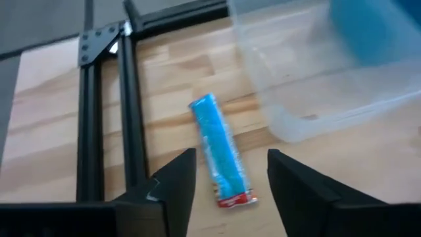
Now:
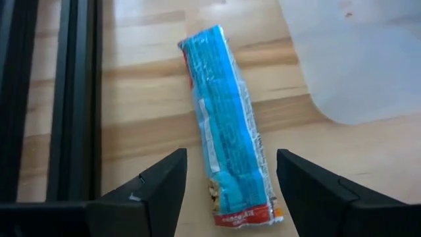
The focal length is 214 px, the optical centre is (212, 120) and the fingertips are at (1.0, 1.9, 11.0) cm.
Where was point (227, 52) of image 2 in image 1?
[216, 109]
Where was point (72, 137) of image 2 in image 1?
[135, 165]
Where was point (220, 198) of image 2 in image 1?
[219, 190]
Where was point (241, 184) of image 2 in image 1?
[230, 182]
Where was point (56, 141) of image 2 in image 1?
[128, 168]
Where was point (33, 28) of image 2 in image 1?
[101, 103]
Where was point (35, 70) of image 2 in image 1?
[105, 128]
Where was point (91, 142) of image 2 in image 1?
[144, 167]
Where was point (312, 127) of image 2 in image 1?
[272, 145]
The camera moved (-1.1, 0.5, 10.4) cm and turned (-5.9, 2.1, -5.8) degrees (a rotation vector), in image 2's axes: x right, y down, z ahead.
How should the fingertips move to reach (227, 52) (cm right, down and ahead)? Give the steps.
In image 1: (216, 109)
Lens distortion: small
With the camera's turn undone = (216, 109) rotated by (5.9, -2.1, 5.8) degrees = (210, 87)
Parallax in y = 87 − 52 = 35 px
Pixels from centre = 87 − 120 = -33 px
Depth = (focal length × move down − pixels from centre × move ahead) ÷ parallax = (214 × 0.5 − (-33) × 10.4) ÷ 35 = (107 − (-343.2)) ÷ 35 = 450.2 ÷ 35 = 12.9 cm
Right of the camera = (x − centre x) × depth ÷ focal length = (227 − 212) × 12.9 ÷ 214 = 0.9 cm
Down from the camera = (y − centre y) × depth ÷ focal length = (52 − 120) × 12.9 ÷ 214 = -4.1 cm
Offset = (right, down, depth) − fingertips = (0.9, -4.1, 12.9) − (1.0, 1.9, 11.0) = (-0.1, -6.0, 1.9) cm
Between the fingers? no
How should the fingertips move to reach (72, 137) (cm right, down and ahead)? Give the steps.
In image 1: (135, 165)
Lens distortion: small
With the camera's turn undone = (135, 165) rotated by (5.9, -2.1, 5.8) degrees = (124, 135)
Parallax in x = 124 − 72 = 52 px
Pixels from centre = 124 − 212 = -88 px
Depth = (focal length × move right − pixels from centre × move ahead) ÷ parallax = (214 × (-1.1) − (-88) × 10.4) ÷ 52 = (-235.4 − (-915.2)) ÷ 52 = 679.8 ÷ 52 = 13.1 cm
Right of the camera = (x − centre x) × depth ÷ focal length = (72 − 212) × 13.1 ÷ 214 = -8.6 cm
Down from the camera = (y − centre y) × depth ÷ focal length = (137 − 120) × 13.1 ÷ 214 = 1.0 cm
Offset = (right, down, depth) − fingertips = (-8.6, 1.0, 13.1) − (1.0, 1.9, 11.0) = (-9.6, -0.9, 2.1) cm
Between the fingers? no
